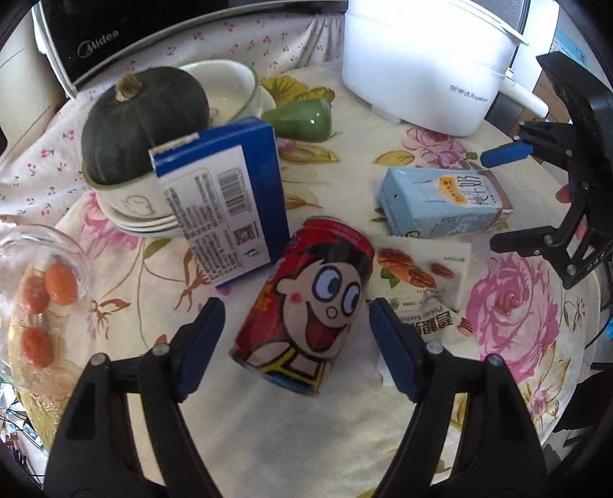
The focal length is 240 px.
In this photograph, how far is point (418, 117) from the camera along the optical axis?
20.9 centimetres

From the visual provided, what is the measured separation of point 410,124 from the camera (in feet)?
0.77

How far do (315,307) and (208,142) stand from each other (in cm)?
8.3

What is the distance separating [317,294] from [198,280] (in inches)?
3.66

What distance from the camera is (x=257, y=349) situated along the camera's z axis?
0.296ft

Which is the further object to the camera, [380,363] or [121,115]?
[380,363]

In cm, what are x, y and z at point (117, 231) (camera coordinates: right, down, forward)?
(-16.2, -0.9, 16.9)

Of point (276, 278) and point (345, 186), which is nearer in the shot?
point (276, 278)

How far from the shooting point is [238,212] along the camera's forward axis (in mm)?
115

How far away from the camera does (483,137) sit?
243 millimetres

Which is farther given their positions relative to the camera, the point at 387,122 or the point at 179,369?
the point at 387,122

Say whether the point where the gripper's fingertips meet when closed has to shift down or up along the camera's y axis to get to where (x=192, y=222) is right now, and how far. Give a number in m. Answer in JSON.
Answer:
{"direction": "up", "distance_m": 0.044}

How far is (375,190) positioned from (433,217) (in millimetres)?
64

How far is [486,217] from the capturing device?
138 millimetres

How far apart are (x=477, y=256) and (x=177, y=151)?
22.0 centimetres

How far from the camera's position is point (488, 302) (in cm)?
13.6

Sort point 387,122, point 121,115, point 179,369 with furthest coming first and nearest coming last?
point 387,122 → point 121,115 → point 179,369

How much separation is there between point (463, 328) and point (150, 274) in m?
0.22

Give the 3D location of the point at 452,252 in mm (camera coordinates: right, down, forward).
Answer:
(88, 6, 111)

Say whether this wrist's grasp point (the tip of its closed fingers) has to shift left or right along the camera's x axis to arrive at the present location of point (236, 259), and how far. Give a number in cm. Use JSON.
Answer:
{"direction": "left", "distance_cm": 3.5}

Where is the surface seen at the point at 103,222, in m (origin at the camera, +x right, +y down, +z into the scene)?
(-0.187, -0.018, 0.172)

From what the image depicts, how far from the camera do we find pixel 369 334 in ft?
0.45

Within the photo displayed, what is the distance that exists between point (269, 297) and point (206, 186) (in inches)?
2.25

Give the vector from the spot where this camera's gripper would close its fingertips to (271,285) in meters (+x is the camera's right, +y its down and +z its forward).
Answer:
(-0.011, -0.014, -0.021)

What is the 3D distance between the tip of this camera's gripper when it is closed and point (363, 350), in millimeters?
54

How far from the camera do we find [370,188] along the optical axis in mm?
186

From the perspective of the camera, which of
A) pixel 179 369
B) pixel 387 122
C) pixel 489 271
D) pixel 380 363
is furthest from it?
pixel 387 122
